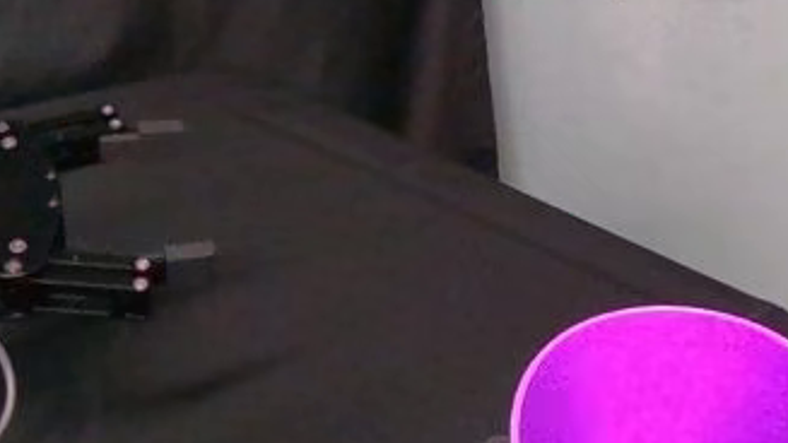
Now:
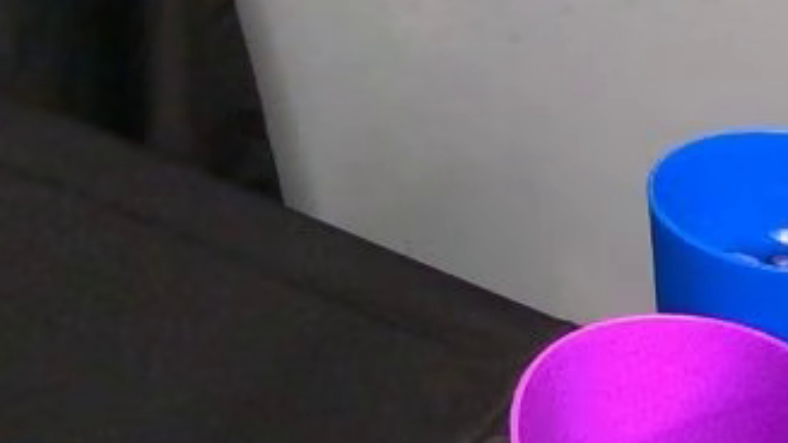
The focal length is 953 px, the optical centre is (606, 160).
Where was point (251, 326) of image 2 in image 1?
[523, 278]
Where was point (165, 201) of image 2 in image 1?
[451, 188]
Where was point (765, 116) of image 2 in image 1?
out of view
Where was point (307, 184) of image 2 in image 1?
hidden
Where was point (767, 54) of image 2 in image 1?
out of view
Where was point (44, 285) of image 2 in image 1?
[368, 234]
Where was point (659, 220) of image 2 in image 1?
out of view
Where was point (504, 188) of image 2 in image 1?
[699, 234]
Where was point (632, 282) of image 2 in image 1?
out of view
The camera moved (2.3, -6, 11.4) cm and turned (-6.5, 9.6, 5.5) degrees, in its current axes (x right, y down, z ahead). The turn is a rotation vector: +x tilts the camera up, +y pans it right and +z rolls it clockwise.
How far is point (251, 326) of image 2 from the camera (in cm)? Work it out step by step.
In image 1: (523, 278)
Lens distortion: small
Corrected for the turn = (523, 278) rotated by (6.5, -9.6, -5.5) degrees = (366, 186)
Parallax in y = 186 - 326 = -140 px
Pixels from centre = 186 - 160 = 26 px
Depth = (focal length * move down - pixels from centre * move ahead) / parallax = (953 * (-6) - 26 * 11.4) / (-140) = (-5718 - 296.4) / (-140) = -6014.4 / (-140) = 43.0 cm
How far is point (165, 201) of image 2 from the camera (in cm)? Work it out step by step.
In image 1: (451, 188)
Lens distortion: small
Corrected for the turn = (451, 188) rotated by (6.5, -9.6, -5.5) degrees = (279, 102)
Parallax in x = 279 - 165 = 114 px
Pixels from centre = 279 - 606 = -327 px
Depth = (focal length * move right - pixels from centre * move ahead) / parallax = (953 * 2.3 - (-327) * 11.4) / 114 = (2191.9 - (-3727.8)) / 114 = 5919.7 / 114 = 51.9 cm
